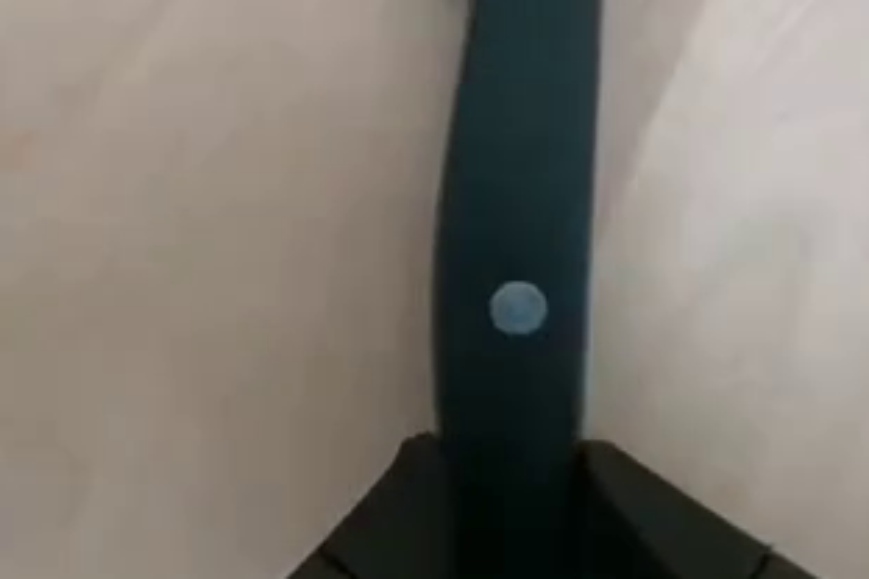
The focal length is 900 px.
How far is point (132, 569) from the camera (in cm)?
8.7
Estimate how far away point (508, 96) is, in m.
0.083
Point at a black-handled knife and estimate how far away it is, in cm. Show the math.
Pixel: (519, 148)
Endpoints: (433, 317), (586, 317)
Apparent size = 586 - 433 = 153 px
Actual size ≈ 1.4 cm
Distance = focal length · actual size / apparent size = 900 · 1.4 / 153 = 8.2 cm
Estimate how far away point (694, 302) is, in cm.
8.7
